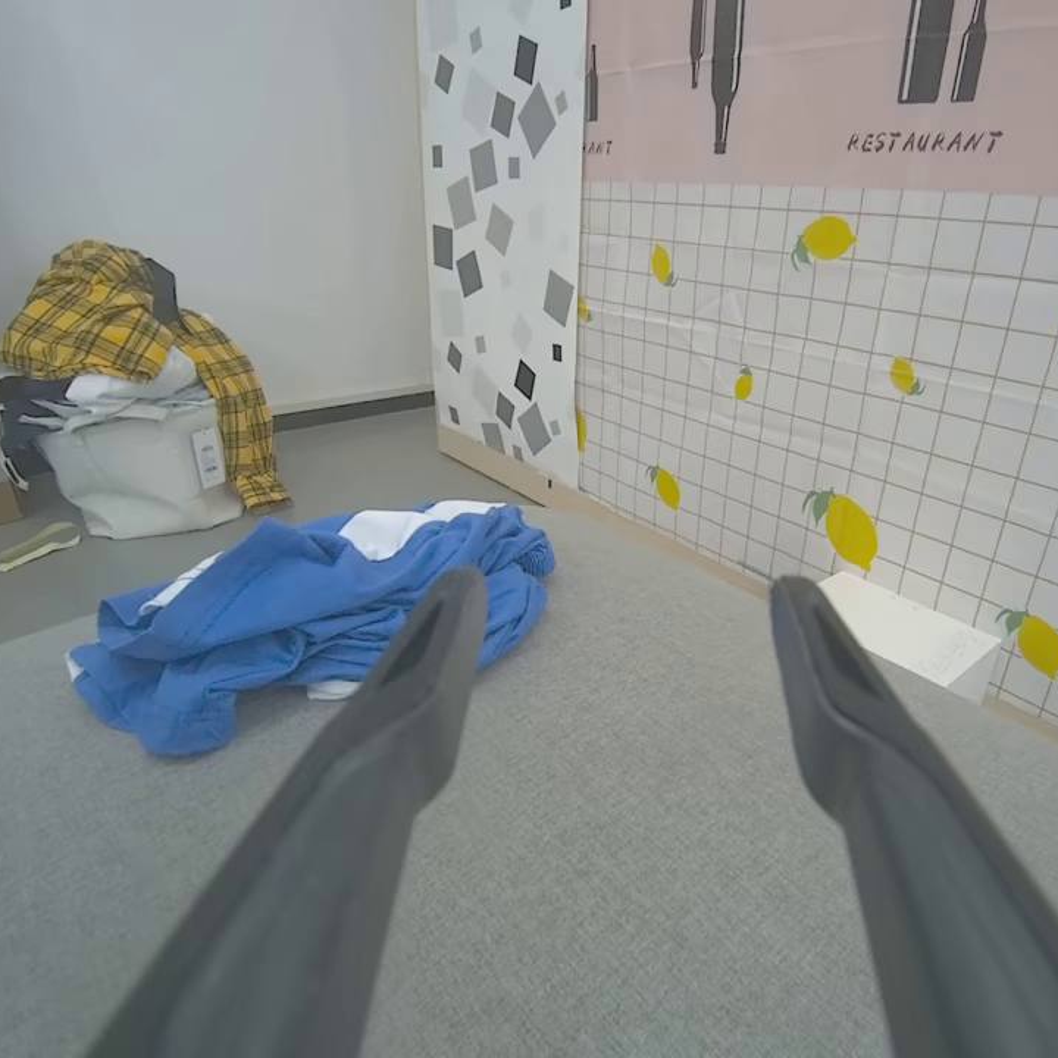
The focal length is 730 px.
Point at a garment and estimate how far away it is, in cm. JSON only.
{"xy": [291, 617], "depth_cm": 33.6}
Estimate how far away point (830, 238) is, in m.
0.87
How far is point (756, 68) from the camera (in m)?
0.88
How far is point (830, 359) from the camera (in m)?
0.92
